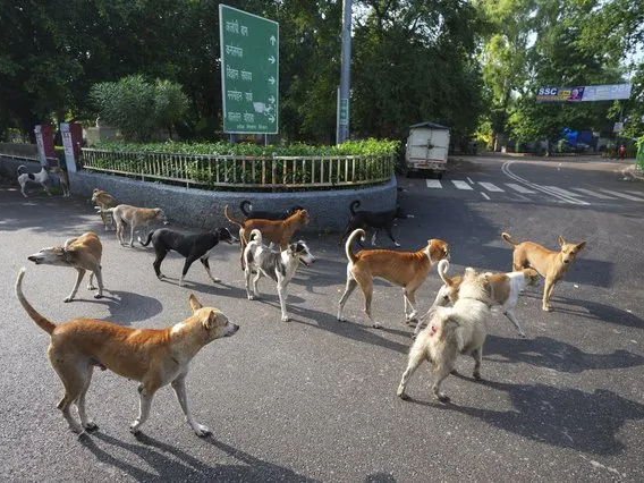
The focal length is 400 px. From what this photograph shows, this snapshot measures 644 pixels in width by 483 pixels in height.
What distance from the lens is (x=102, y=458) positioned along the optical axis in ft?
10.3

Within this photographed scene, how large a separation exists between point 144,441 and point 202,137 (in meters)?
26.1

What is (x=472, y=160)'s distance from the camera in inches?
1484

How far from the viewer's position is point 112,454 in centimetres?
317

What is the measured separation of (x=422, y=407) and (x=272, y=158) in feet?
23.7

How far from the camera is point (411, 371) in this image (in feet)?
12.7

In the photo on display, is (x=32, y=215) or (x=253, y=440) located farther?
(x=32, y=215)

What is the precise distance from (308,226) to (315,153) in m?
2.01

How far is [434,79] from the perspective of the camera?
76.2 feet

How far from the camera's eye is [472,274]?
473 cm

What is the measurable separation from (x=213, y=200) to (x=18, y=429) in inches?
274

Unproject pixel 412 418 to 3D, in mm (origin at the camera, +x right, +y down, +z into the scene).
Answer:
(834, 1641, 3663)

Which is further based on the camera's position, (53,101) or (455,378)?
(53,101)

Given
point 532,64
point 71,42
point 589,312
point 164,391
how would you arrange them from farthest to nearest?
point 532,64 > point 71,42 > point 589,312 > point 164,391

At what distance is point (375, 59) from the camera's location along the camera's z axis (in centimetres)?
2339

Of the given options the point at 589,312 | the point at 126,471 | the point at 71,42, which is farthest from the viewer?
the point at 71,42

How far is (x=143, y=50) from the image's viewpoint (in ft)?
65.0

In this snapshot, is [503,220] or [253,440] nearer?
[253,440]

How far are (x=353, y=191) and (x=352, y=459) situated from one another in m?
7.76

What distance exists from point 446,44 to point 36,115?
75.0 feet

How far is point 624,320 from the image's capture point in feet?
19.3

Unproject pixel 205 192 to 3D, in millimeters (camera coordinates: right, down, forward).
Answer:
(-2955, -1257, 10018)

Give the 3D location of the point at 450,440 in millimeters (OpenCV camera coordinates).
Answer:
(1110, 1716, 3420)
